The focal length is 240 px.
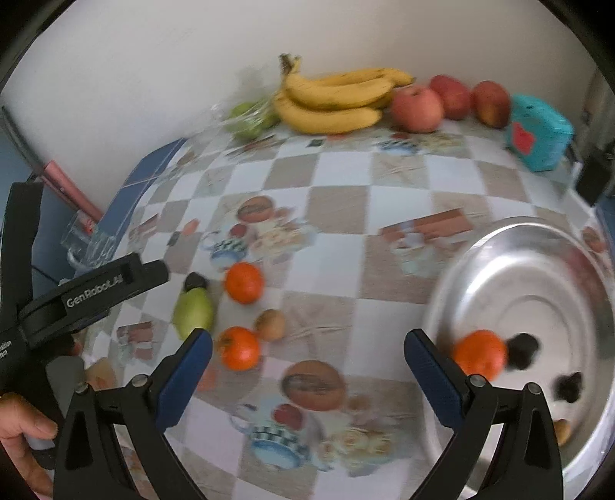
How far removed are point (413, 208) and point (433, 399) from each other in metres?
0.19

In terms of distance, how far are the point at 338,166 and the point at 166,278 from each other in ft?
0.74

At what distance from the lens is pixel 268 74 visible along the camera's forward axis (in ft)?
1.16

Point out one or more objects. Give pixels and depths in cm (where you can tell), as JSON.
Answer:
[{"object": "small brown fruit", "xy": [271, 325], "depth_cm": 18.0}, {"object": "steel tray", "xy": [538, 269]}]

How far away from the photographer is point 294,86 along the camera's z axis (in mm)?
281

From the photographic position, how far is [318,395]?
0.16m

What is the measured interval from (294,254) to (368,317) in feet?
0.31

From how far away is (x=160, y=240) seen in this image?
1.037ft

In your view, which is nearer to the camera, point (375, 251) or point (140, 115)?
point (375, 251)

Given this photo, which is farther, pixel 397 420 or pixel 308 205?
pixel 308 205

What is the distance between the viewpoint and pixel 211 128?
1.109 ft

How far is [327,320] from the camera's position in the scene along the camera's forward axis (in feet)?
0.63

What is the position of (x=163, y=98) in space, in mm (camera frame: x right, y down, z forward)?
(-368, -427, 409)

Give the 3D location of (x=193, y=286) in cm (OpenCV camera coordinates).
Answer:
(-12.0, 2.4, 22.8)

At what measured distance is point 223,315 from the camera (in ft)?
0.73

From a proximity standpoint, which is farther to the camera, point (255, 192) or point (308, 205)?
point (255, 192)

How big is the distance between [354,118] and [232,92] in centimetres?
31.3

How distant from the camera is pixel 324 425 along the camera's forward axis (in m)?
0.15
